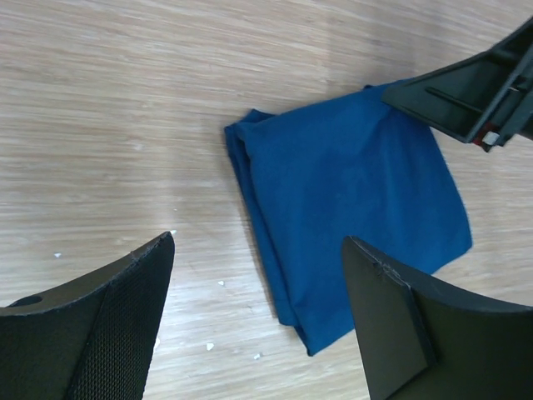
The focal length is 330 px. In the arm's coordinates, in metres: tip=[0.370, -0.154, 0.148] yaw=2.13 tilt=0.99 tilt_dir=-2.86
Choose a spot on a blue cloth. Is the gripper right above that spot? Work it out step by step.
Blue cloth: at (331, 170)
Going straight down, the gripper lands at: (199, 231)
Offset right in the picture: about 0.109 m
Offset up in the picture: about 0.053 m
Picture right, in the arm's axes = (cos(yaw), sin(yaw)) = (cos(2.13), sin(2.13)) = (-0.531, 0.848)
Picture up, in the arm's axes = (-sin(yaw), cos(yaw)) = (-0.848, -0.531)
Move = offset right * picture right + offset up * picture up = 0.109 * (-0.531, 0.848) + 0.053 * (-0.848, -0.531) = (-0.103, 0.064) m
Goal = tip + move = (0.370, -0.154) + (-0.103, 0.064) = (0.267, -0.090) m
Length of the move = sqrt((-0.103)^2 + 0.064^2) = 0.121 m
Lined up (within 0.02 m)? 0.121 >= 0.02, so no
